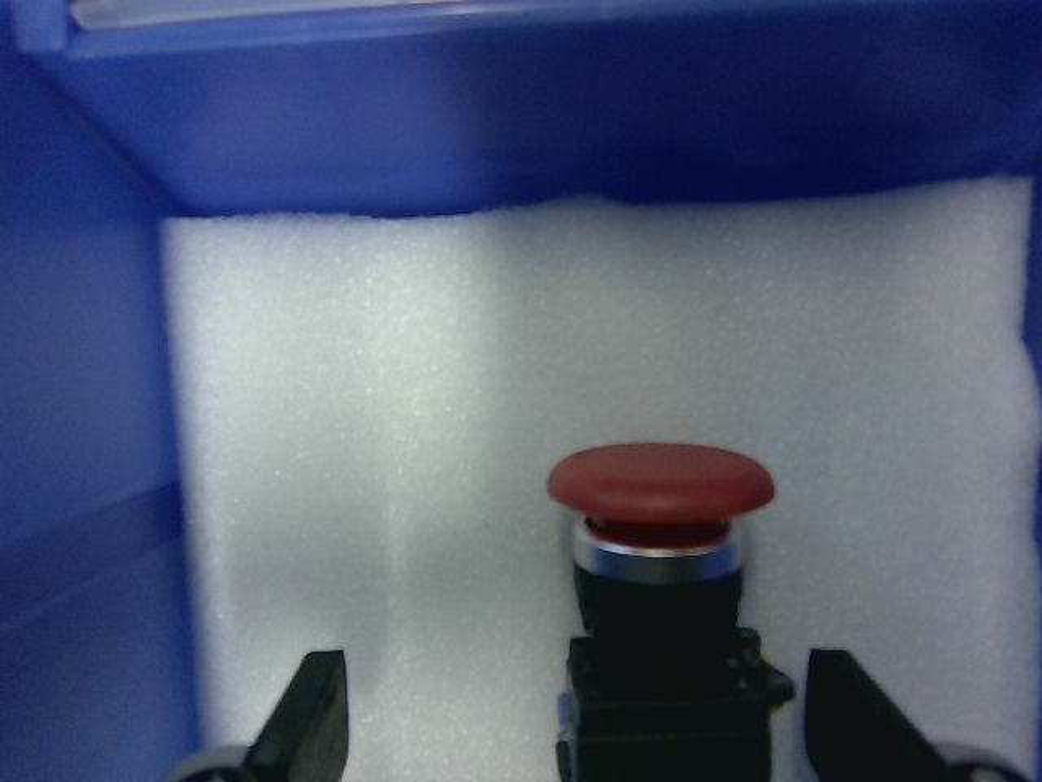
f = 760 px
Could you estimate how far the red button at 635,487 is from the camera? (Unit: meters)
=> Roughly 0.152 meters.
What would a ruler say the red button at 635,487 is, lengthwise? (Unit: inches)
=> Approximately 1.9 inches.
